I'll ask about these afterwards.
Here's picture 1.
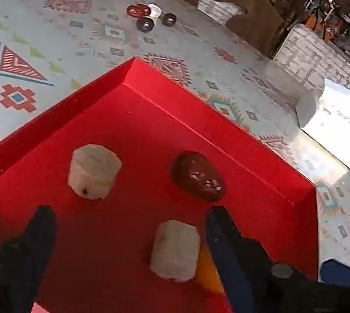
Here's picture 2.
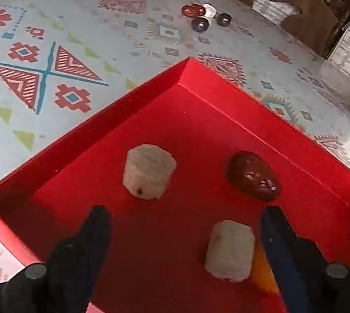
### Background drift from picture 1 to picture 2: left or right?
right

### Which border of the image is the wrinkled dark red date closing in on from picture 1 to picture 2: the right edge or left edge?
right edge

